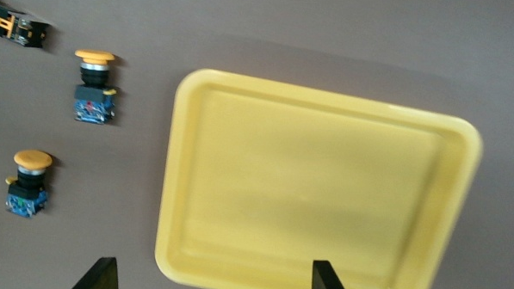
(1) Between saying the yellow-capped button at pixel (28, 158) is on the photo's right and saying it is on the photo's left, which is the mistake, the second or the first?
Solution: The first
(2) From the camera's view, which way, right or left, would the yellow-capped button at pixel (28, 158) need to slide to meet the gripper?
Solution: Right
